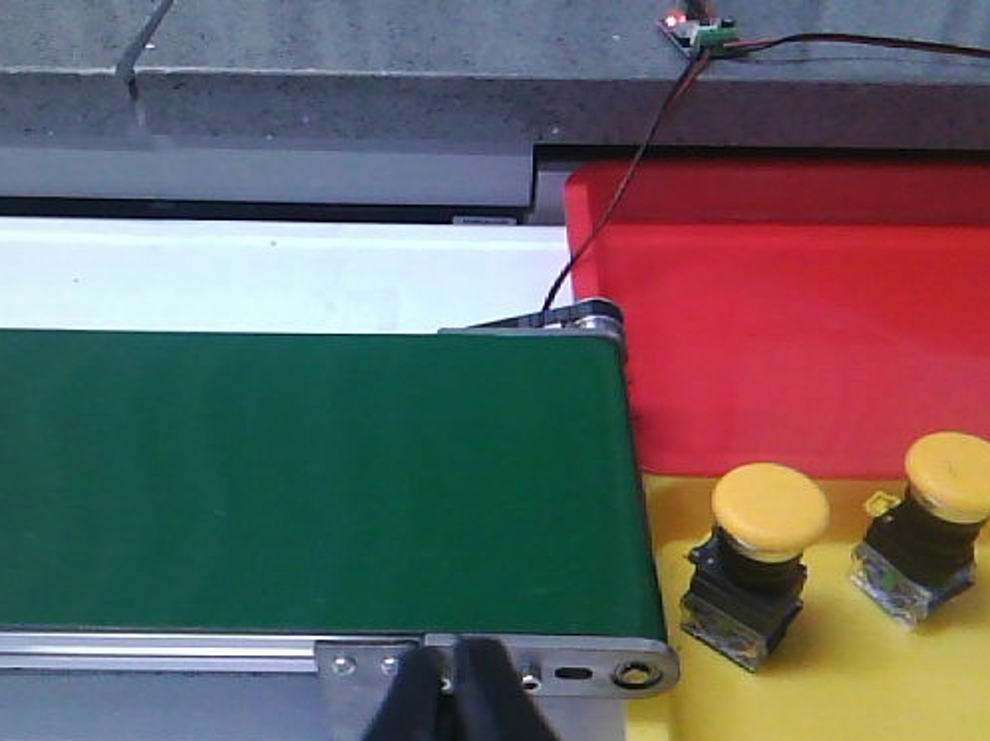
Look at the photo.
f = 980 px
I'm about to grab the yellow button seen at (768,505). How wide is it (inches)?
1.4 in

